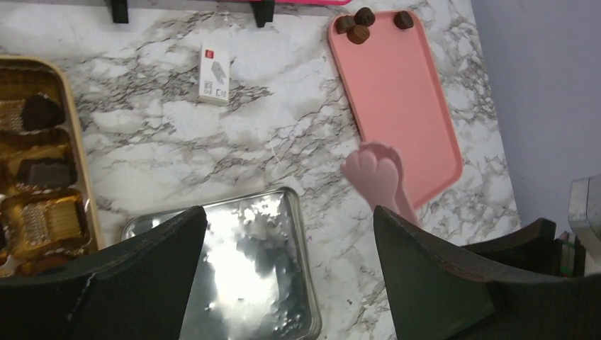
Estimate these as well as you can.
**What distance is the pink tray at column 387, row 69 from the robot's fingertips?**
about 40.8 cm

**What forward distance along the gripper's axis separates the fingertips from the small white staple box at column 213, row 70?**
about 20.3 cm

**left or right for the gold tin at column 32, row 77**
left

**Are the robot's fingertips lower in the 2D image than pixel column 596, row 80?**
yes

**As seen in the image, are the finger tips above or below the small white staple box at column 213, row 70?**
below

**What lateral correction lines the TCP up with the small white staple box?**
8.3 cm to the left

